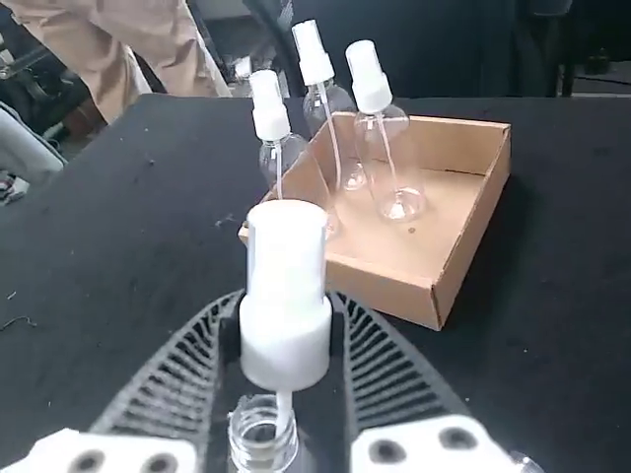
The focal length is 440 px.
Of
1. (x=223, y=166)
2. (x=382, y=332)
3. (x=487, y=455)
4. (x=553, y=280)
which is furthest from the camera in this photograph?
(x=223, y=166)

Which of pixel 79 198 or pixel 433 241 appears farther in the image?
pixel 79 198

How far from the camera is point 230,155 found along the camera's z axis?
475 millimetres

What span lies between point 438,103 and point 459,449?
1.300 feet

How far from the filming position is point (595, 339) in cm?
24.7

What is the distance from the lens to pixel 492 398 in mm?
243

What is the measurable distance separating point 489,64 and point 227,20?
78.95 inches

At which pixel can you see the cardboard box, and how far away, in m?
(385, 281), 0.259 m

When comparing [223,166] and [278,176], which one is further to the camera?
[223,166]

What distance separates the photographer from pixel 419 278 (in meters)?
0.249

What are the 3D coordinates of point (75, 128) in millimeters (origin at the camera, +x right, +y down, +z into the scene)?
(-1152, -503, 2072)

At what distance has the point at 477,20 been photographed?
58.0 centimetres

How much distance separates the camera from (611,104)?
1.163ft

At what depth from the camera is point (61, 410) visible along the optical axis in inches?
12.74

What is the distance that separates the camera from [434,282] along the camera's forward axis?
9.76 inches

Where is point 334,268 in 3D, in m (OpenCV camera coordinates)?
(0.007, 0.020, 0.280)

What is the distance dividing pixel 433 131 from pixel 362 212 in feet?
0.269

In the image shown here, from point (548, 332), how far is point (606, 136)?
0.174m
